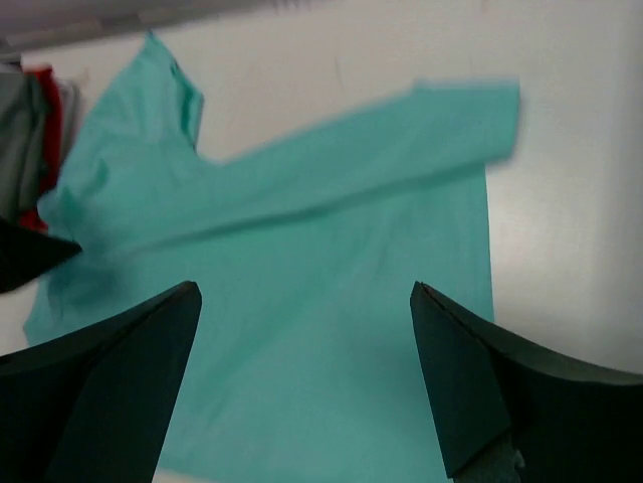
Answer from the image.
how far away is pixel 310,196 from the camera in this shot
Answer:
0.374 m
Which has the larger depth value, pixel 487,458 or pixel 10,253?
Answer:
pixel 10,253
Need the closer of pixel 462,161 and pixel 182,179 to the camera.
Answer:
pixel 462,161
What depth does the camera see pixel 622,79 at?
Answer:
0.278 m
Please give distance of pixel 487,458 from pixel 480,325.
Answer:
0.031 m
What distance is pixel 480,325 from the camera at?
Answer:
0.101 m
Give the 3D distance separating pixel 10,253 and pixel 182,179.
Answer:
0.175 m
